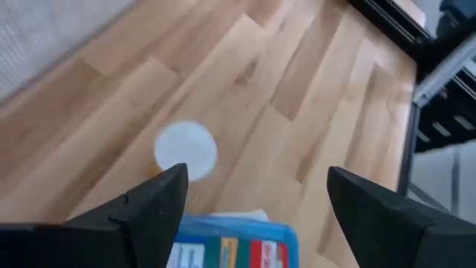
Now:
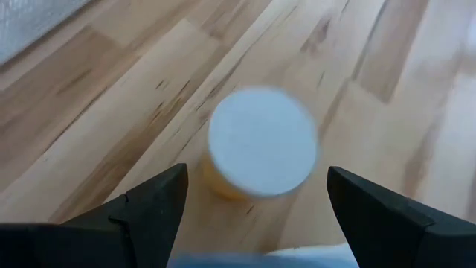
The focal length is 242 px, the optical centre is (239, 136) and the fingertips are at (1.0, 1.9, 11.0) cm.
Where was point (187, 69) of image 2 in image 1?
[154, 93]
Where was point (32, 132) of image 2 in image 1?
[41, 138]
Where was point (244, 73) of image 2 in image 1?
[195, 97]
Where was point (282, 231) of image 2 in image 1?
[218, 199]
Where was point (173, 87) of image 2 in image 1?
[144, 105]
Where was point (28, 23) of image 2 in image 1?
[38, 56]
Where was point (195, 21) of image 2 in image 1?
[161, 58]
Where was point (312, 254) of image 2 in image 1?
[239, 216]
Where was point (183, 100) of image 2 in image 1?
[151, 114]
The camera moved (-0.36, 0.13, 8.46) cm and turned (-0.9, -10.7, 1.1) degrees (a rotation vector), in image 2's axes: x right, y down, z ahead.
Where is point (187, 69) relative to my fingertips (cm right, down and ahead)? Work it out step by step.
In image 1: (154, 93)
Lens distortion: small
Without the rotation = (154, 93) rotated by (0.9, 10.7, -1.1) degrees = (201, 92)
Parallax in y = 92 − 69 = 23 px
Pixels from centre = 92 − 136 = -44 px
Depth = (focal length × move down − pixels from centre × move ahead) / parallax = (242 × 0.13 − (-44) × 8.46) / 23 = (31.46 − (-372.24)) / 23 = 403.7 / 23 = 17.6 cm
Right of the camera = (x − centre x) × depth / focal length = (187 − 239) × 17.6 / 242 = -3.8 cm
Down from the camera = (y − centre y) × depth / focal length = (69 − 136) × 17.6 / 242 = -4.9 cm
Offset = (right, down, depth) − fingertips = (-3.8, -4.9, 17.6) − (1.0, 1.9, 11.0) = (-4.8, -6.8, 6.6) cm
Between the fingers? no
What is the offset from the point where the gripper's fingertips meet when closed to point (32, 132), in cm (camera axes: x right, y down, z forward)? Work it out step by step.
In image 1: (41, 138)
Lens distortion: small
Without the rotation = (41, 138) rotated by (0.9, 10.7, -1.1) degrees = (107, 137)
Parallax in x = 107 − 32 = 75 px
Pixels from centre = 107 − 239 = -132 px
Depth = (focal length × move right − pixels from centre × move ahead) / parallax = (242 × (-0.36) − (-132) × 8.46) / 75 = (-87.12 − (-1116.72)) / 75 = 1029.6 / 75 = 13.7 cm
Right of the camera ≈ -11.9 cm
Down from the camera ≈ -0.2 cm
Offset = (right, down, depth) − fingertips = (-11.9, -0.2, 13.7) − (1.0, 1.9, 11.0) = (-12.9, -2.1, 2.7) cm
Between the fingers? no
